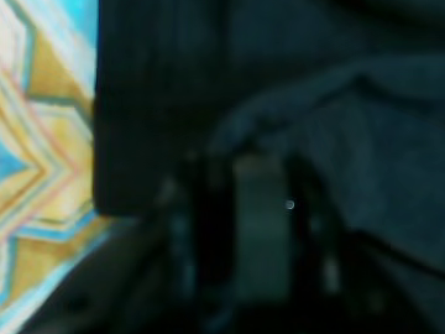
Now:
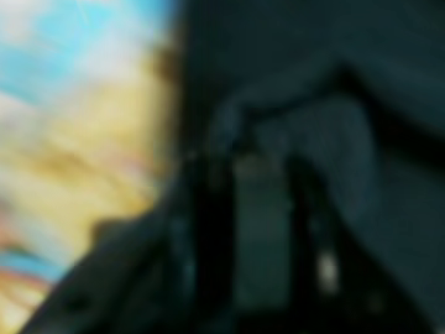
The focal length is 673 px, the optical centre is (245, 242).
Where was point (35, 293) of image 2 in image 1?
hidden
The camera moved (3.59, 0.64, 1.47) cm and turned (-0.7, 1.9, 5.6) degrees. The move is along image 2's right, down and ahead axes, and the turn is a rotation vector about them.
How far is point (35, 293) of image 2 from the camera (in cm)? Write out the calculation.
In image 1: hidden, so can't triangulate
Depth: about 16.3 cm
